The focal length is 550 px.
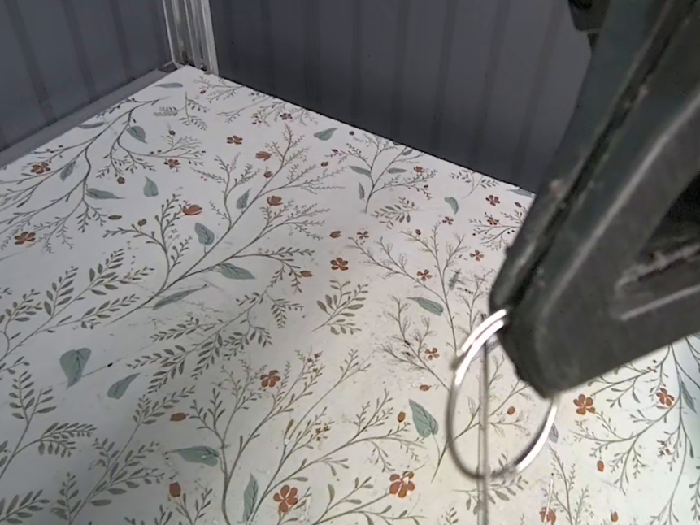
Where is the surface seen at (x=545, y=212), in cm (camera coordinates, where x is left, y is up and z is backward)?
(-3.0, 0.7, -7.8)

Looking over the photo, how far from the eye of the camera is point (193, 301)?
19.38 inches

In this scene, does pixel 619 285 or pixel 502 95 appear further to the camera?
pixel 502 95

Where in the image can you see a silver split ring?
[497, 409]

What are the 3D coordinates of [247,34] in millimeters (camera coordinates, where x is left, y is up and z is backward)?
(120, 274, -763)

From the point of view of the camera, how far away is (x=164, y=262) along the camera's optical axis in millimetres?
523

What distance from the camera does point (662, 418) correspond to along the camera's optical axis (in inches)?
16.12

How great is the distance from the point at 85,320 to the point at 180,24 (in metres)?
0.446

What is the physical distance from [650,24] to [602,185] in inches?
1.20

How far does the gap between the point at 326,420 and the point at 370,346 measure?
7.2 centimetres

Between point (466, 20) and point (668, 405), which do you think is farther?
point (466, 20)

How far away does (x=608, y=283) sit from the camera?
2.88 inches

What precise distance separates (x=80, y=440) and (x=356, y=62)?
486mm

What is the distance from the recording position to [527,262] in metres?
0.077

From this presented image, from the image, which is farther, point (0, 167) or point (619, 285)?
point (0, 167)

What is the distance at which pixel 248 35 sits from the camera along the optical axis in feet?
2.509

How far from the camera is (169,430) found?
412 mm

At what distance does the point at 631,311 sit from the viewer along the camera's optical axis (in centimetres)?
7.7
